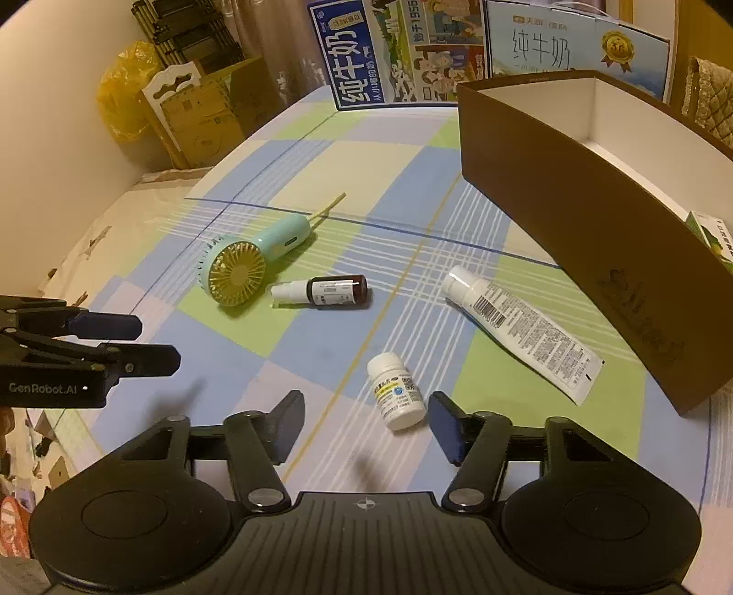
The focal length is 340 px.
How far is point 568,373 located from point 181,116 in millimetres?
1453

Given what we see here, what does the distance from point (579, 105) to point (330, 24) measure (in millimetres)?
398

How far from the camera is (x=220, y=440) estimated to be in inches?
3.26

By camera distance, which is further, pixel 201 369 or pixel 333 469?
pixel 201 369

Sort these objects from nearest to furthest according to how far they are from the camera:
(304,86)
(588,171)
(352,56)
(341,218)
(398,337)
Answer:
(588,171)
(398,337)
(341,218)
(352,56)
(304,86)

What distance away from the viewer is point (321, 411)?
0.781 ft

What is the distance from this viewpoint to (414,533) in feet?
0.16

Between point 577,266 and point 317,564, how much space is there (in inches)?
11.23

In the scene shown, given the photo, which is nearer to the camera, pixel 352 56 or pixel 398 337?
pixel 398 337

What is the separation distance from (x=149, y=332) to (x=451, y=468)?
325 millimetres

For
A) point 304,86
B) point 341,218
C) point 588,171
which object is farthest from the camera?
point 304,86

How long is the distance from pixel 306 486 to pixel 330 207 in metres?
0.29

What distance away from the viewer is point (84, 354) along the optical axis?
0.12 meters

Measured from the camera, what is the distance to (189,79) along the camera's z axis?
1.13 m

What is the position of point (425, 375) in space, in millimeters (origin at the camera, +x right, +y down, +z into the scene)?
(43, 42, 240)

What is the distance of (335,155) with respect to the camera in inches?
17.83

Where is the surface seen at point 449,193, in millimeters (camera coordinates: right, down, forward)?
(92, -136, 354)

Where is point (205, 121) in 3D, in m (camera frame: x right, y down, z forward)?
(-0.598, -0.730, 1.029)

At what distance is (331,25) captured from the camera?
40.3 cm

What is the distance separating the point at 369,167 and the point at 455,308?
0.808 feet

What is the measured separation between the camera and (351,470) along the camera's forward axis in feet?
0.68

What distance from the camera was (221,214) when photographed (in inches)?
16.85

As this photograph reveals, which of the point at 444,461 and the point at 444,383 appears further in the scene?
the point at 444,383
